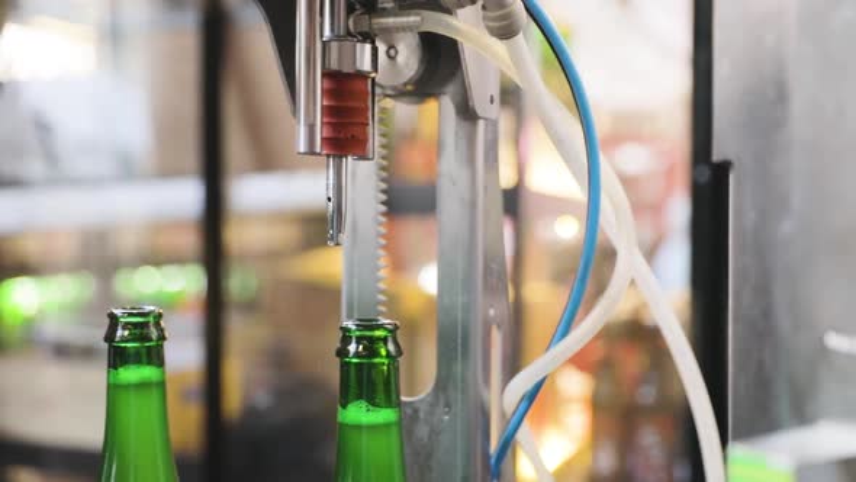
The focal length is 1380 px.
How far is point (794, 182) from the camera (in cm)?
75.2
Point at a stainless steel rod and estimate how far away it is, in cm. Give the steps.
Pixel: (335, 198)
Edges: (334, 244), (337, 156)
Span in the image = √((337 - 334)² + (244 - 156)²) = 88 px
Real span ≈ 3.9 cm
Depth = focal length × real span / span in the image = 1380 × 3.9 / 88 = 61.2 cm
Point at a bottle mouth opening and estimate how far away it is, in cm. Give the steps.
Pixel: (135, 325)
Edges: (108, 327), (163, 324)
Span in the image = √((163 - 108)² + (327 - 324)²) = 55 px
Real span ≈ 2.7 cm
Depth = focal length × real span / span in the image = 1380 × 2.7 / 55 = 67.7 cm
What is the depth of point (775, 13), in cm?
75.1
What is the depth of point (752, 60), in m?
0.746
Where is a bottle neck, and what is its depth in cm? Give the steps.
Pixel: (369, 365)
Edges: (367, 323), (372, 405)
Span in the image = √((372 - 367)² + (405 - 323)²) = 82 px
Real span ≈ 3.8 cm
Depth = focal length × real span / span in the image = 1380 × 3.8 / 82 = 64.0 cm
